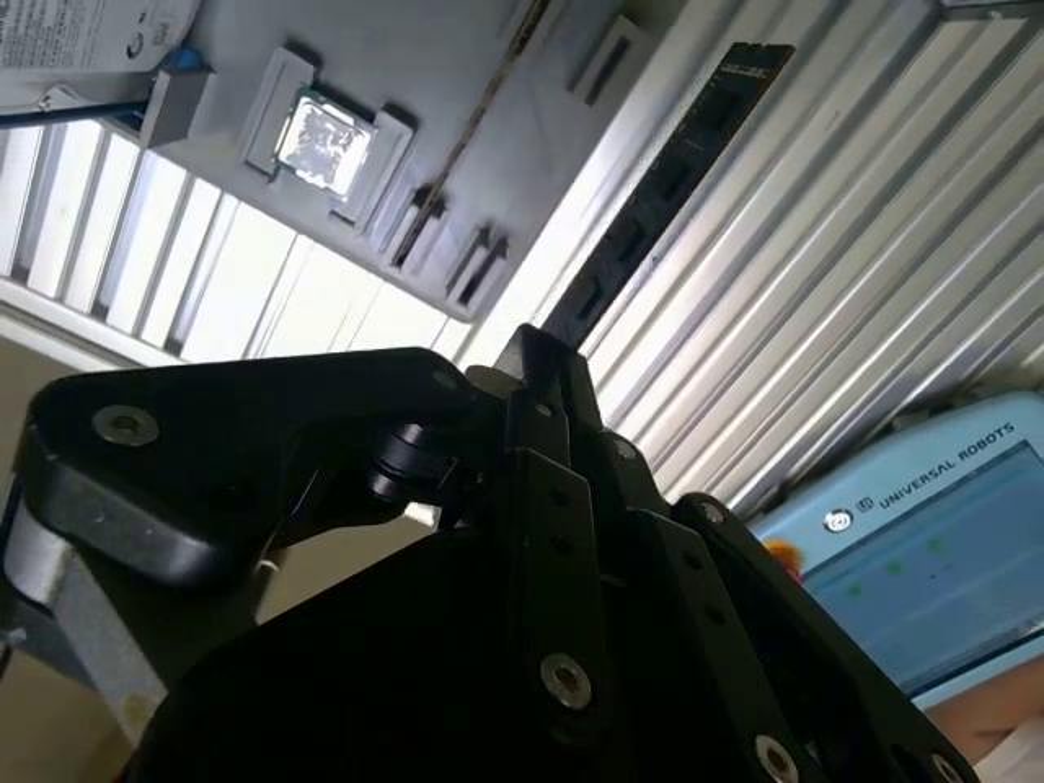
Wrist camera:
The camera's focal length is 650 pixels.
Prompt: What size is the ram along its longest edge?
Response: roughly 7.6 centimetres

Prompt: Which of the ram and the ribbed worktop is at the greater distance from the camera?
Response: the ribbed worktop

